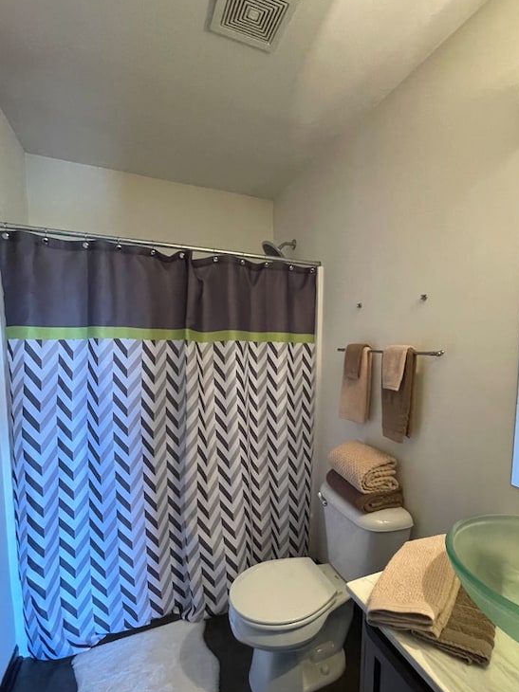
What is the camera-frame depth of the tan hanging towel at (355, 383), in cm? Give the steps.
Edges: (359, 343), (354, 422)
Real size across the view ≈ 35.3 cm
Apparent size = √((359 − 354)² + (422 − 343)²) = 79 px
Focal length ≈ 370 px
Depth = focal length × real size / apparent size = 370 × 35.3 / 79 = 165.3 cm
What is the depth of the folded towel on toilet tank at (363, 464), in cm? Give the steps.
Edges: (331, 451), (399, 487)
Real size across the view ≈ 30.2 cm
Apparent size = √((399 − 331)² + (487 − 451)²) = 77 px
Depth = focal length × real size / apparent size = 370 × 30.2 / 77 = 145.1 cm
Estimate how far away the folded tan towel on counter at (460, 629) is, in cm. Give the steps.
Edges: (410, 632), (489, 662)
Real size across the view ≈ 16.9 cm
Apparent size = √((489 − 410)² + (662 − 632)²) = 85 px
Depth = focal length × real size / apparent size = 370 × 16.9 / 85 = 73.6 cm
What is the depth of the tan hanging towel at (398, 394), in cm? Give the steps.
Edges: (400, 345), (395, 442)
Real size across the view ≈ 36.4 cm
Apparent size = √((400 − 395)² + (442 − 345)²) = 97 px
Depth = focal length × real size / apparent size = 370 × 36.4 / 97 = 138.8 cm
